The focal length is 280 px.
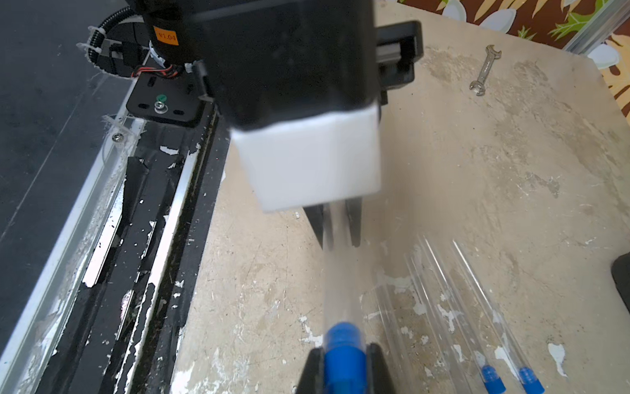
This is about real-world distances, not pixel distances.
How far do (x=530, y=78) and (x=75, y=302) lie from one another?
28.06 inches

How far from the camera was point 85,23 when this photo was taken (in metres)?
0.37

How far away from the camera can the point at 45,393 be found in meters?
0.21

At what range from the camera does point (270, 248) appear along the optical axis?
0.28 m

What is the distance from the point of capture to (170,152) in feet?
1.04

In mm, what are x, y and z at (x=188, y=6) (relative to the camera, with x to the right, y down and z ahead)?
(-19, -27, 45)

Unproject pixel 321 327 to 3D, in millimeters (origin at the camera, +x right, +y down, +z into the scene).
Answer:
(8, 114, 259)

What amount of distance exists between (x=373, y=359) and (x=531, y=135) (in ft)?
1.64

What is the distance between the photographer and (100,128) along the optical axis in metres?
0.31

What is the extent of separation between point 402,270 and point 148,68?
1.191 feet

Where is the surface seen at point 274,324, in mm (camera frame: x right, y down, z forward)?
(-36, 108, 255)

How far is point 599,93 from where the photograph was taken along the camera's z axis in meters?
0.52

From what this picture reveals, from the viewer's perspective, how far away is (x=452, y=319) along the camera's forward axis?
277 millimetres

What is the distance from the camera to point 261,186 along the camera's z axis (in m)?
0.06

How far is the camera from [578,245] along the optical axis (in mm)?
342

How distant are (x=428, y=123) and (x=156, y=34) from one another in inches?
13.89

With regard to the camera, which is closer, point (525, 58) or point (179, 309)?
point (179, 309)

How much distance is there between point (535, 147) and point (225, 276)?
48.1 cm

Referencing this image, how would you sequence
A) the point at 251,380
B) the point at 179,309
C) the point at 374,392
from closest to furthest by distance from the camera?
1. the point at 374,392
2. the point at 251,380
3. the point at 179,309

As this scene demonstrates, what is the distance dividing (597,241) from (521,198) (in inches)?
4.72

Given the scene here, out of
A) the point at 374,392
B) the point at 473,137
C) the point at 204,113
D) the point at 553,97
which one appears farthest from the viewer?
the point at 553,97

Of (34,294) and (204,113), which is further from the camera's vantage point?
(204,113)
